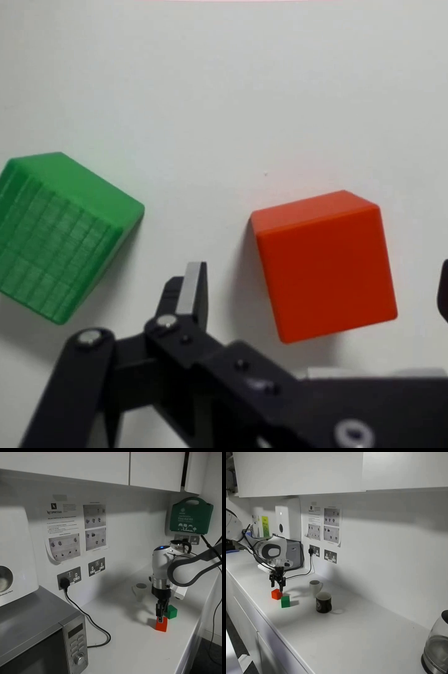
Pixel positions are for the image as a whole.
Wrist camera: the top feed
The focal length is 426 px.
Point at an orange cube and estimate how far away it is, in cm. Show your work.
Location: (331, 277)
Edges: (264, 279), (387, 250)
Size in the image = √((387 − 264)² + (279 − 250)²) = 126 px
Real size ≈ 4.9 cm
Depth = focal length × real size ÷ size in the image = 426 × 4.9 ÷ 126 = 16.6 cm
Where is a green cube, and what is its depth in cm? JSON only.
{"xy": [48, 239], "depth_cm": 16.1}
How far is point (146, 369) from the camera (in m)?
0.109
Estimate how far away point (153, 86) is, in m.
0.200
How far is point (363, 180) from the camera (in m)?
0.211
